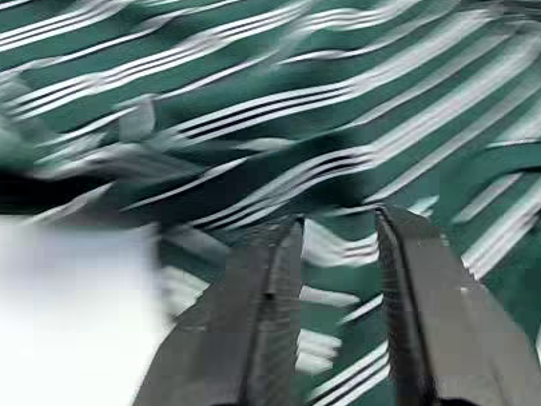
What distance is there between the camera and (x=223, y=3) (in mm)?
245

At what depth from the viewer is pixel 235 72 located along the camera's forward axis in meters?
0.21

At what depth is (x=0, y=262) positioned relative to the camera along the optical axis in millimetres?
158

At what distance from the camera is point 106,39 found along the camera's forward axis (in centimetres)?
21.4

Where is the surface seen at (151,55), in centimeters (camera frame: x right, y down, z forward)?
(-6.0, -7.5, 21.1)

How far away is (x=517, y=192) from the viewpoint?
20.6 cm

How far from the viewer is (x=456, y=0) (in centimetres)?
28.7

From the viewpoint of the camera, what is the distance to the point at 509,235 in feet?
0.64

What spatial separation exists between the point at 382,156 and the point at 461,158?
0.05m

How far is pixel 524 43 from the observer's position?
27.4 centimetres

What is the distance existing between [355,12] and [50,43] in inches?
6.96

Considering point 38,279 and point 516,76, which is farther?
point 516,76

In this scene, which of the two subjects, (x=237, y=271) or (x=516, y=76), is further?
(x=516, y=76)

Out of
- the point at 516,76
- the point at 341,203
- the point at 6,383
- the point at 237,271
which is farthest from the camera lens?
the point at 516,76

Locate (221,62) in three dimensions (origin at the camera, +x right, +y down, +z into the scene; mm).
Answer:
(-25, -73, 213)

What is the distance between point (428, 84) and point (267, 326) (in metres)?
0.22

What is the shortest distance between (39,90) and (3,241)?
2.84 inches
